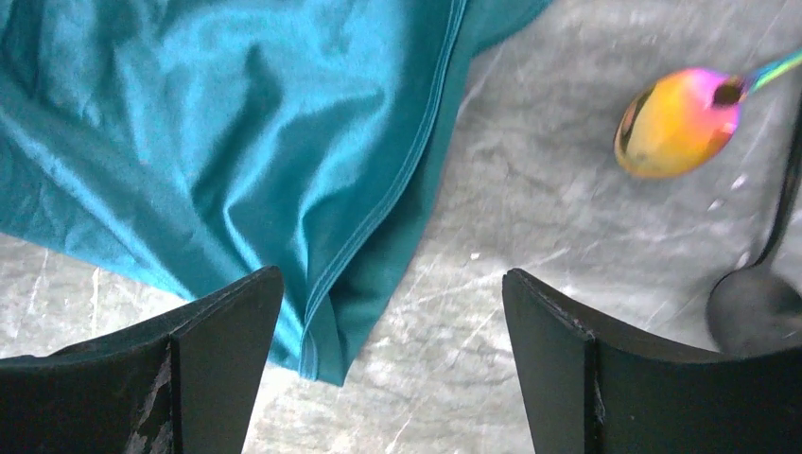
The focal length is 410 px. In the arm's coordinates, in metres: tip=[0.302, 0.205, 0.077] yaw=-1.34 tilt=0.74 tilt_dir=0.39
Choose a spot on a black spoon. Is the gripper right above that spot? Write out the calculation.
Black spoon: at (756, 302)
Going straight down, the gripper lands at: (416, 242)
Gap right in the picture: about 0.162 m
Gap up in the picture: about -0.023 m
Picture right, in the arm's axes = (cos(yaw), sin(yaw)) = (cos(-1.34), sin(-1.34)) = (0.229, -0.973)
Picture up, in the arm's axes = (-sin(yaw), cos(yaw)) = (0.973, 0.229)
Move = gap right * picture right + gap up * picture up = 0.162 * (0.229, -0.973) + (-0.023) * (0.973, 0.229) = (0.015, -0.163) m
New position = tip + move = (0.302, 0.205) + (0.015, -0.163) = (0.317, 0.042) m
Length of the move = sqrt(0.015^2 + (-0.163)^2) = 0.164 m
Lined up (within 0.02 m)? 0.164 >= 0.02, so no
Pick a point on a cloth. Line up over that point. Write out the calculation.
Cloth: at (226, 128)
Going straight down, the gripper lands at: (416, 242)
Gap right in the picture: about -0.100 m
Gap up in the picture: about 0.059 m
Picture right, in the arm's axes = (cos(yaw), sin(yaw)) = (cos(-1.34), sin(-1.34)) = (0.229, -0.973)
Picture up, in the arm's axes = (-sin(yaw), cos(yaw)) = (0.973, 0.229)
Move = gap right * picture right + gap up * picture up = -0.100 * (0.229, -0.973) + 0.059 * (0.973, 0.229) = (0.035, 0.111) m
New position = tip + move = (0.302, 0.205) + (0.035, 0.111) = (0.337, 0.316) m
Length of the move = sqrt(0.035^2 + 0.111^2) = 0.116 m
Lined up already (within 0.02 m)? 0.116 >= 0.02, so no
